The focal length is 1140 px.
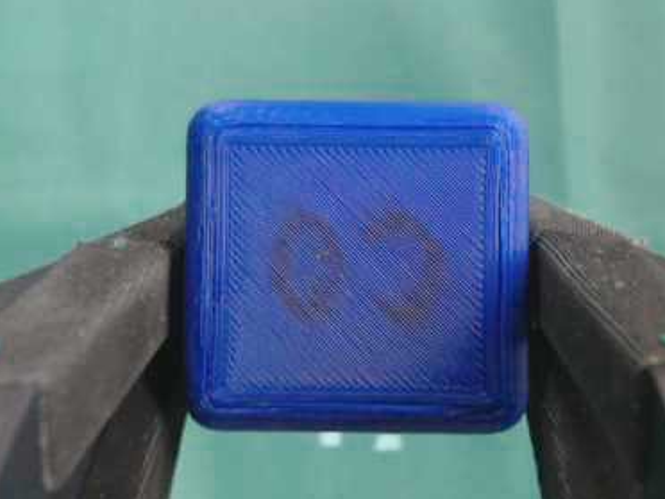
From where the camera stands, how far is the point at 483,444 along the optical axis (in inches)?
15.44

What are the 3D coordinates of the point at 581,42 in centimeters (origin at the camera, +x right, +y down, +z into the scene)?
(9.4, -7.8, 42.5)

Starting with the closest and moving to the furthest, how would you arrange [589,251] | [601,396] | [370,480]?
[601,396]
[589,251]
[370,480]

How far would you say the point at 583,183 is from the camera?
412 mm

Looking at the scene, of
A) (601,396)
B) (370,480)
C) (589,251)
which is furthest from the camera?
(370,480)

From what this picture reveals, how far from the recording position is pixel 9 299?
0.380ft

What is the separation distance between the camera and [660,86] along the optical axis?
0.421m

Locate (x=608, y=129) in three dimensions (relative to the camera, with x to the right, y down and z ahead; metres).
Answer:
(0.102, -0.044, 0.417)

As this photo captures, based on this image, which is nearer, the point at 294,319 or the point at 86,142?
the point at 294,319

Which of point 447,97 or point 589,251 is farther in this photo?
point 447,97

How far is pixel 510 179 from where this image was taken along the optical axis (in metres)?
0.140

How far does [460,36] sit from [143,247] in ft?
1.010

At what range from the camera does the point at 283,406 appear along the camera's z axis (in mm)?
139

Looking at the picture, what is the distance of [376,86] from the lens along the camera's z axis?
1.382 feet

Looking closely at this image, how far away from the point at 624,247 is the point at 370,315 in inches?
1.26

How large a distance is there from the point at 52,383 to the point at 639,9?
37.3cm

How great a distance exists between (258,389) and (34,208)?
292mm

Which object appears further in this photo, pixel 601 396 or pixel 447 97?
pixel 447 97

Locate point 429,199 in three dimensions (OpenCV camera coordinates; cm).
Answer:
(1.2, -0.6, 14.0)

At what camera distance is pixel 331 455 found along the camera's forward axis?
39.1cm

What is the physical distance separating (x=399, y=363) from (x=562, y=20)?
0.315m

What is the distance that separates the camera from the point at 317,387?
0.139m
